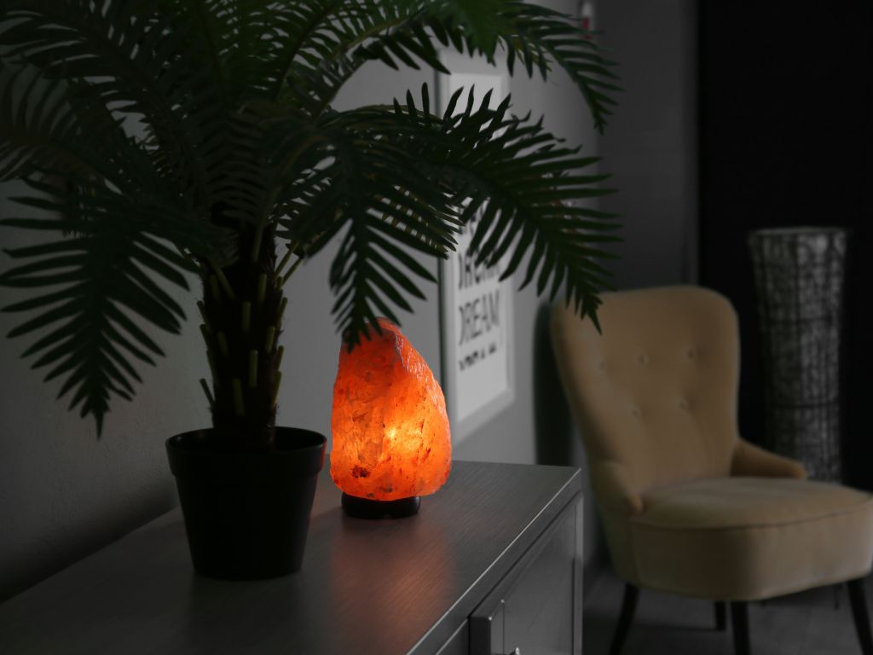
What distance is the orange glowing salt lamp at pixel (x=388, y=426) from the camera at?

2.0 m from the camera.

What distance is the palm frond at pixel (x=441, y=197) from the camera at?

1.6 m from the camera.

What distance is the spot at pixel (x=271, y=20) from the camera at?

1.7 m from the camera.

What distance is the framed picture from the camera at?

3.1 m from the camera.

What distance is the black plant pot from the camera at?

1.8 m from the camera.

